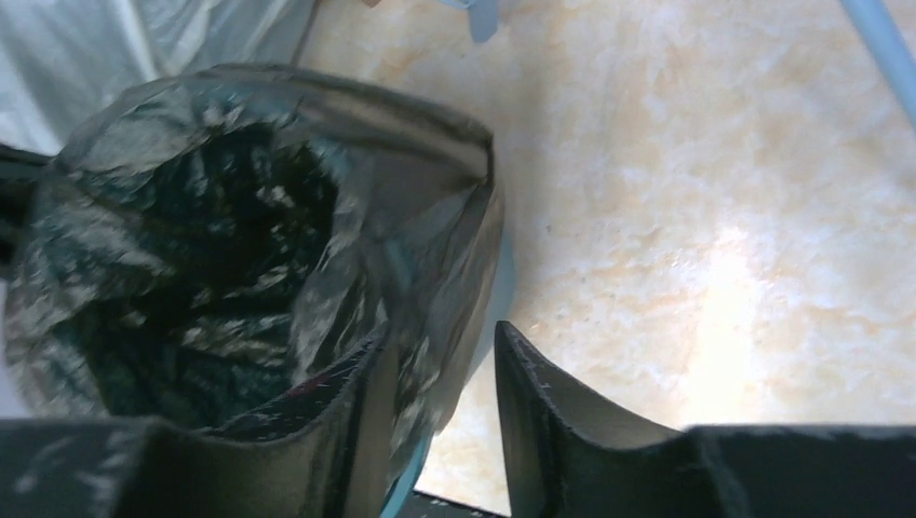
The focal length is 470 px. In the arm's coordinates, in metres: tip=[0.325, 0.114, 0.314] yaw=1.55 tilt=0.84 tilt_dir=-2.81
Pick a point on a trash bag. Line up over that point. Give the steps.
Trash bag: pixel (261, 226)
Where the gripper would land: (491, 300)
Offset right in the image ~ -0.156 m
Offset up in the image ~ 0.029 m
Image right, in the arm's axes = (cos(yaw), sin(yaw)) = (cos(1.55), sin(1.55)) = (0.021, 1.000)
Image up, in the arm's axes = (-sin(yaw), cos(yaw)) = (-1.000, 0.021)
Move = offset right * image right + offset up * image up = -0.156 * (0.021, 1.000) + 0.029 * (-1.000, 0.021) = (-0.032, -0.155) m
Target = tip + move = (0.325, 0.114) + (-0.032, -0.155) = (0.293, -0.041) m
Length of the move = sqrt((-0.032)**2 + (-0.155)**2) = 0.158 m
Lined up before the move (within 0.02 m)? 0.158 >= 0.02, so no
